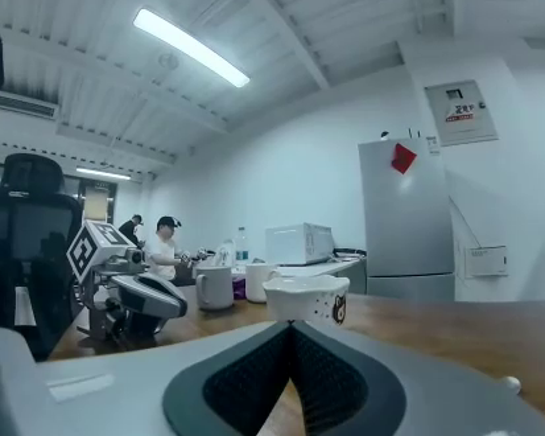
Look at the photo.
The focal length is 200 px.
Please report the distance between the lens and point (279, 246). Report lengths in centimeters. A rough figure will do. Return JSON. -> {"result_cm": 118}
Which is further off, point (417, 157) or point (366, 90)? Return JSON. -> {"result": "point (366, 90)"}
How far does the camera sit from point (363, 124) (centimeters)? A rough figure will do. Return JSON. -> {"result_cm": 167}
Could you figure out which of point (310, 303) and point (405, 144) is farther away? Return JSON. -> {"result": "point (405, 144)"}
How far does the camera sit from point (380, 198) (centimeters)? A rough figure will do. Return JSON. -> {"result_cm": 103}
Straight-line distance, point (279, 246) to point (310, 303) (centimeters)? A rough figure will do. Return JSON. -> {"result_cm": 101}
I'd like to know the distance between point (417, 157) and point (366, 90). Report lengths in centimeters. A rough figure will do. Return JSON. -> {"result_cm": 121}
